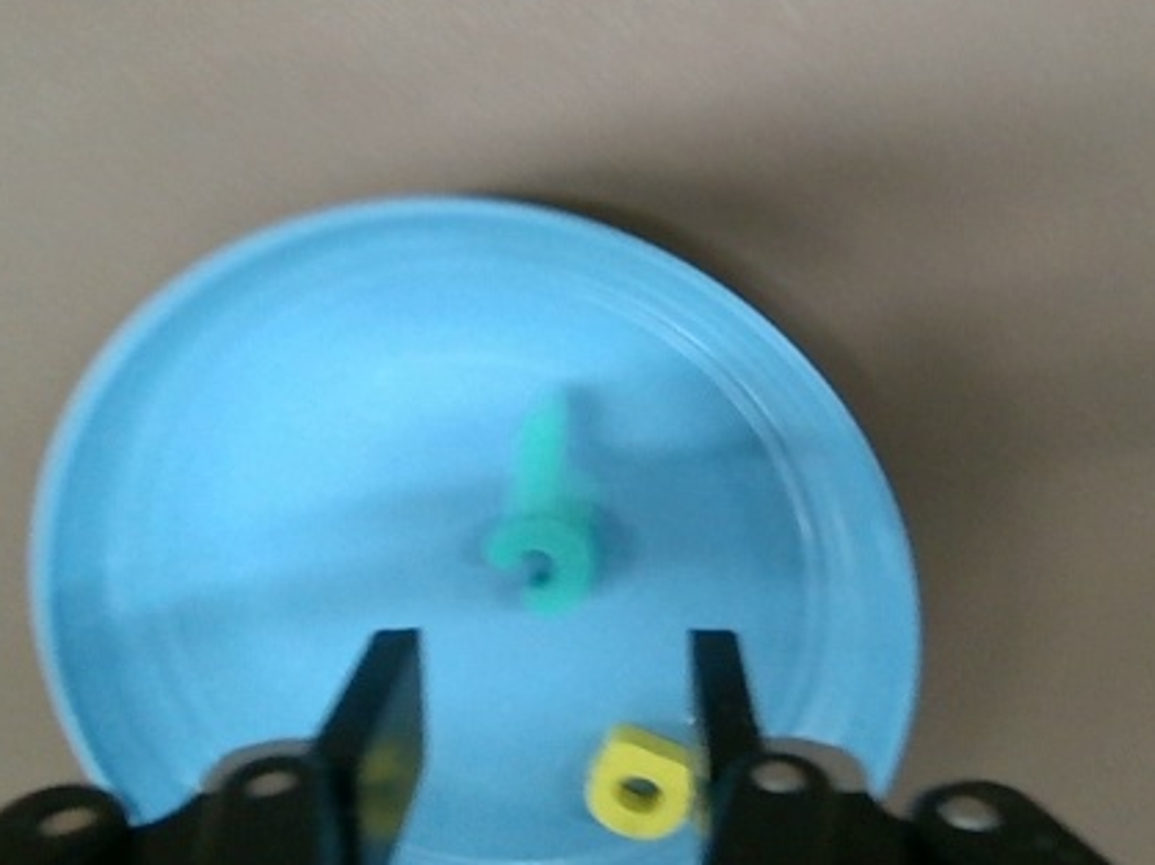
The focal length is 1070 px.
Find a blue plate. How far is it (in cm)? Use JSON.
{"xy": [274, 479], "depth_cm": 25.2}
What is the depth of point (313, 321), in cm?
23.9
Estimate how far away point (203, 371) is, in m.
0.240
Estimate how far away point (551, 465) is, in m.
0.246
